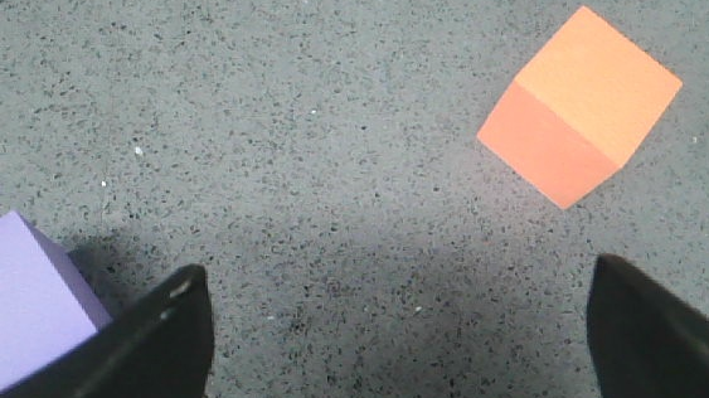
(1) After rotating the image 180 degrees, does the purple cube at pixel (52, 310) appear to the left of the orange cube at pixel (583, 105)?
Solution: no
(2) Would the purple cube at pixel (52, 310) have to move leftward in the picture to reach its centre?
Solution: no
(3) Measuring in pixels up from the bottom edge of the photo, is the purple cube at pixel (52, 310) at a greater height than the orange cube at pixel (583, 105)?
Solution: no
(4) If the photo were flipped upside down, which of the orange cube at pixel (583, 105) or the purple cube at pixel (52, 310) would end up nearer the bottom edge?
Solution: the orange cube
